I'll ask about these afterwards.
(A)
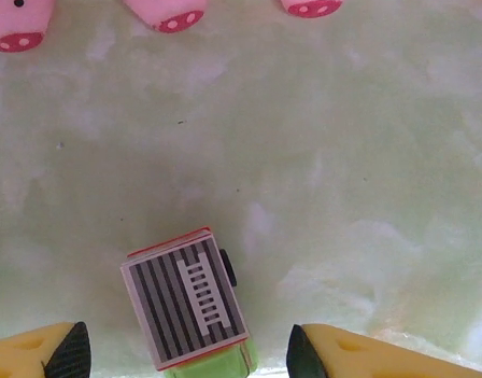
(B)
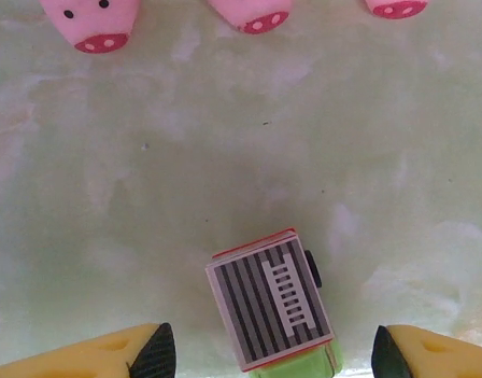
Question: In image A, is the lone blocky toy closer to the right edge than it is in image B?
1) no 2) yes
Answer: 1)

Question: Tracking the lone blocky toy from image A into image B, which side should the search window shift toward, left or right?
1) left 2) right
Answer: 2)

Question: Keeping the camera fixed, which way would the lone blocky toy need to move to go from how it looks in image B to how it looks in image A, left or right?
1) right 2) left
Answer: 2)

